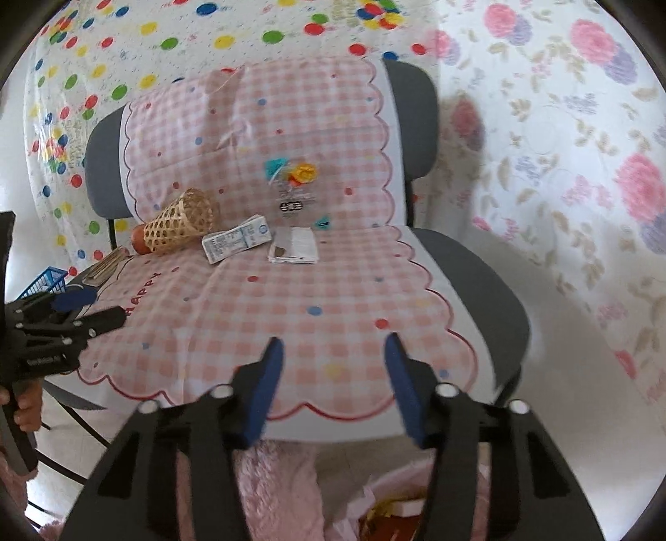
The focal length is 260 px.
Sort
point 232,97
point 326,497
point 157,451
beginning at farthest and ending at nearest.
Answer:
point 232,97, point 326,497, point 157,451

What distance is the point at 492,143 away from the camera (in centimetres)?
45.8

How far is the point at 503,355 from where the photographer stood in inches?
8.48

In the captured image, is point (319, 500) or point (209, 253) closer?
point (319, 500)

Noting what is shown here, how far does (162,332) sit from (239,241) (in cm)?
18.7

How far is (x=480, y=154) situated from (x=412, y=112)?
255 millimetres

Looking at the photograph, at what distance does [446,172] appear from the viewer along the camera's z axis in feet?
2.18

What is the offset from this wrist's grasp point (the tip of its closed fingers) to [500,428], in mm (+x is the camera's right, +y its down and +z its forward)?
(53, 10, -71)

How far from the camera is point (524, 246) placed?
0.45 metres

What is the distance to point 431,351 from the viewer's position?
22.7 cm

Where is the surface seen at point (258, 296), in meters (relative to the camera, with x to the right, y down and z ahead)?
(-0.087, 0.018, 0.297)

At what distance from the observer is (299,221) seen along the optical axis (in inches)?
18.45

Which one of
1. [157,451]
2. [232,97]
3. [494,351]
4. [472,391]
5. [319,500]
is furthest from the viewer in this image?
[232,97]

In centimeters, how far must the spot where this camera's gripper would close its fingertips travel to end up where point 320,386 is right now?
9.4

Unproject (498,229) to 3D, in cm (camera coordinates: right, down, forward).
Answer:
(40.4, -12.7, 51.9)

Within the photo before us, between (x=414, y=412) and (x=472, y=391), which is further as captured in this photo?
(x=472, y=391)

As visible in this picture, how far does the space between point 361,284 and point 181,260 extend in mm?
295

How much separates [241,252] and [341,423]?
29.4 centimetres

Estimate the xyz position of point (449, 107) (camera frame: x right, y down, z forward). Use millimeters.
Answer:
(333, -495, 550)

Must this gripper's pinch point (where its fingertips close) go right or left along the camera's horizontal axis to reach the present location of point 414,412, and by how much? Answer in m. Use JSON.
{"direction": "right", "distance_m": 0.025}

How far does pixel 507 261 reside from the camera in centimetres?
51.1

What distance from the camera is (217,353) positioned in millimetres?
225

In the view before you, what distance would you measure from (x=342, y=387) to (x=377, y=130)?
420 millimetres

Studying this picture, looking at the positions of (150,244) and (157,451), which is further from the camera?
(150,244)

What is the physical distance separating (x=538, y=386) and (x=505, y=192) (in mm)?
463

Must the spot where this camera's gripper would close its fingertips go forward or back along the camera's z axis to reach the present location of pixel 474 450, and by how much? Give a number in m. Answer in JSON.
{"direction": "back", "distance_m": 0.083}

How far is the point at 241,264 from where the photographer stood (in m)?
0.35
